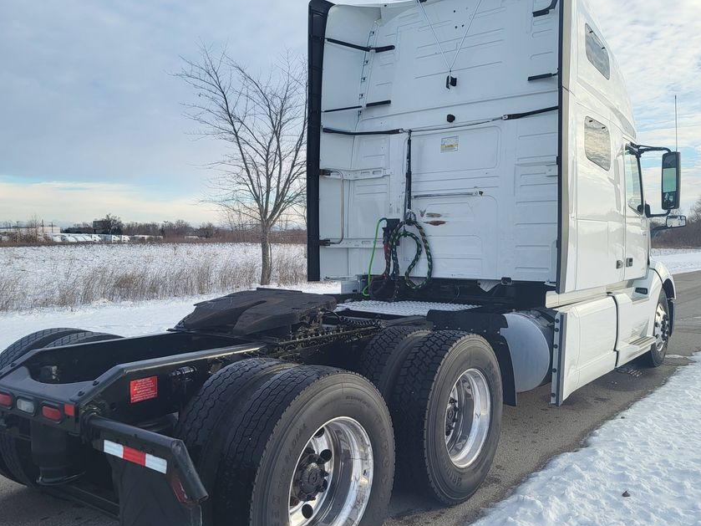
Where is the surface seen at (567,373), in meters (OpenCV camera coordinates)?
(1.72, 0.87, 4.67)

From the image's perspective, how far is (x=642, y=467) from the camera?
396 centimetres

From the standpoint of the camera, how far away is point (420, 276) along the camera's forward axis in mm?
5632

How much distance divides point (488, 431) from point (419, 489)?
75 centimetres

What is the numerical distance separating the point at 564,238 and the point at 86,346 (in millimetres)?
3430

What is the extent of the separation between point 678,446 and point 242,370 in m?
3.47

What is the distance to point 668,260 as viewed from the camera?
31.7 m

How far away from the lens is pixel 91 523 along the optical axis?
325 centimetres

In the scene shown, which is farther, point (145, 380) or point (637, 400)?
point (637, 400)

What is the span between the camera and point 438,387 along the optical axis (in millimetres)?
3408

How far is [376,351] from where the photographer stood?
3665 millimetres

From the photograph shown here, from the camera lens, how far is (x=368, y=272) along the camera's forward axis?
5.93 metres

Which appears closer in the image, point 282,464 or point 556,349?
point 282,464

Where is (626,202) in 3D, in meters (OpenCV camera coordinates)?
(2.82, -0.61, 6.05)

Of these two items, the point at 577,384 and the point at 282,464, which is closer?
the point at 282,464

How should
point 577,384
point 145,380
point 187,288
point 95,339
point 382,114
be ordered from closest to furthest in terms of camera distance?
1. point 145,380
2. point 95,339
3. point 577,384
4. point 382,114
5. point 187,288

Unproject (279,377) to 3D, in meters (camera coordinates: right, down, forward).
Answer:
(-0.32, 0.51, 2.63)

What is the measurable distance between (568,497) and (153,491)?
2496 mm

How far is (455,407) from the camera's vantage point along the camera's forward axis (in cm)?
380

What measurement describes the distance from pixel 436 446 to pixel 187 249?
2672cm

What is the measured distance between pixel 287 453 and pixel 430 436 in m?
1.18

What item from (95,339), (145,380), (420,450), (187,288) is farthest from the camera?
(187,288)

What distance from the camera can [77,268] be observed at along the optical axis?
20532 millimetres
